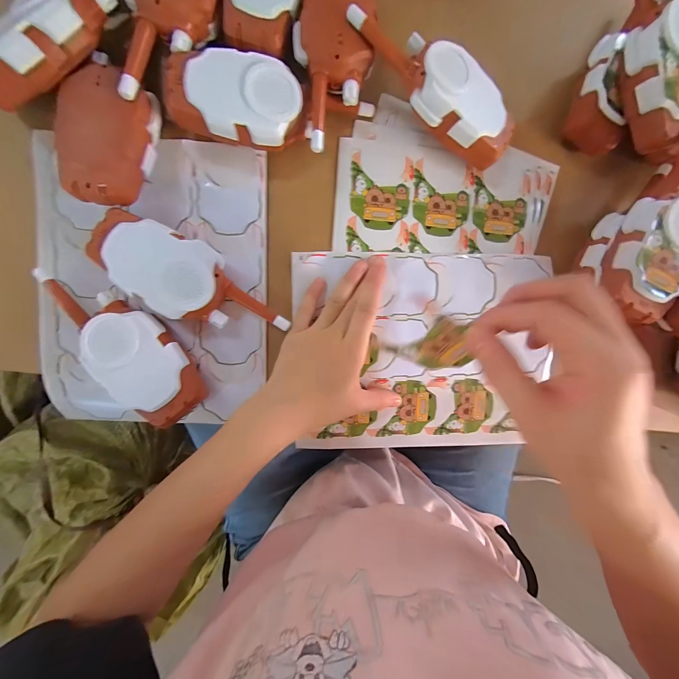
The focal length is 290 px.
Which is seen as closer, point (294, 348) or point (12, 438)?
point (294, 348)

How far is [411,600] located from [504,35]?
0.561 meters

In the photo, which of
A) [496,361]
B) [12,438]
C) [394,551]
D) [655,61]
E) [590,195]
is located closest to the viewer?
[496,361]

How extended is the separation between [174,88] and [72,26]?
0.076 meters

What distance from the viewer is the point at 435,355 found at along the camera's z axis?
0.210 m

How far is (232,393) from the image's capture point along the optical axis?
0.280m

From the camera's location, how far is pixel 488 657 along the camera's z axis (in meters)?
0.142

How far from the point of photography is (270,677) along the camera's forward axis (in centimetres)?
13.9

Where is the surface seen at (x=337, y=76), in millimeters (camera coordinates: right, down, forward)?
(-1, -224, 250)

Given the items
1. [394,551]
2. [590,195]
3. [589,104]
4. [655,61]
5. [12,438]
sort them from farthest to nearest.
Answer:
[12,438] > [590,195] > [589,104] > [655,61] > [394,551]

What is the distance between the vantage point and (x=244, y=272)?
27.2 centimetres

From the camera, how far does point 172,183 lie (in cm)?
26.4

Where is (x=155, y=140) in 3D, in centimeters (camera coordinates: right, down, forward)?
(-15.9, -17.1, 25.3)

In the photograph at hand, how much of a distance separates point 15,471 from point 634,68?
814 millimetres

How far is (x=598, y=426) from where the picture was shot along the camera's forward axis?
14.4 centimetres

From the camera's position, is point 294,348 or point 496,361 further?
point 294,348

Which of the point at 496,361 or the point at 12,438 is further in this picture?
the point at 12,438

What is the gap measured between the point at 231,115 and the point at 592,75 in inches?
13.15

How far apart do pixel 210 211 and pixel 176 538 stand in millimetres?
270

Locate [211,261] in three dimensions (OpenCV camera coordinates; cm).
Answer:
(-10.8, -6.5, 24.7)

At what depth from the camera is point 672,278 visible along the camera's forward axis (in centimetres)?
24.6

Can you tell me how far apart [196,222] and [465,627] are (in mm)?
344

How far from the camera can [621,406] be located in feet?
0.454
